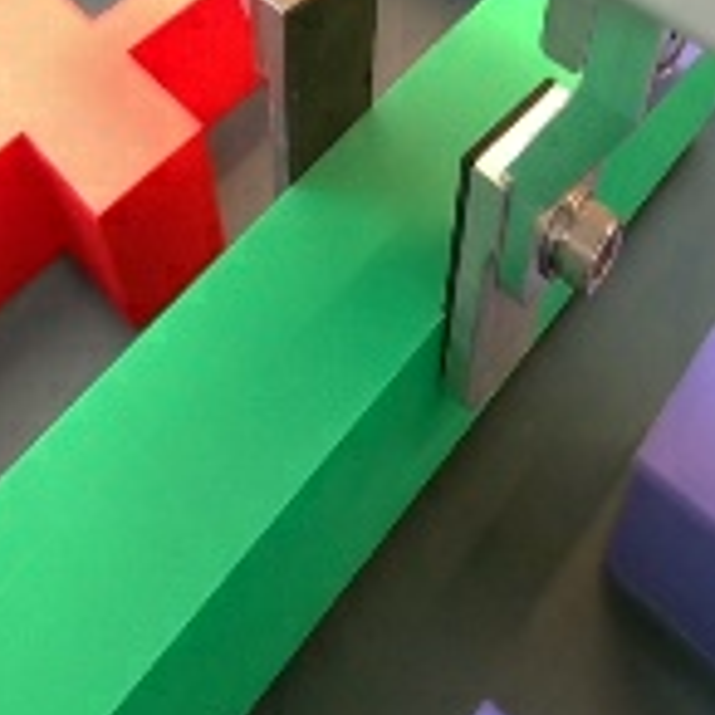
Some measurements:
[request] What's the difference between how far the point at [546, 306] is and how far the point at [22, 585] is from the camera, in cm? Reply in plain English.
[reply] The distance from the camera to the point at [546, 306] exceeds that to the point at [22, 585] by 5.1 centimeters.
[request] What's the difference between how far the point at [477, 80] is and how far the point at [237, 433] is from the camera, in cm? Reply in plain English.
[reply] The distance from the camera to the point at [477, 80] exceeds that to the point at [237, 433] by 4.1 centimeters.
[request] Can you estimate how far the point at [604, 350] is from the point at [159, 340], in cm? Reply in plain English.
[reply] The distance separating the point at [159, 340] and the point at [604, 350] is roughly 10.3 centimeters.
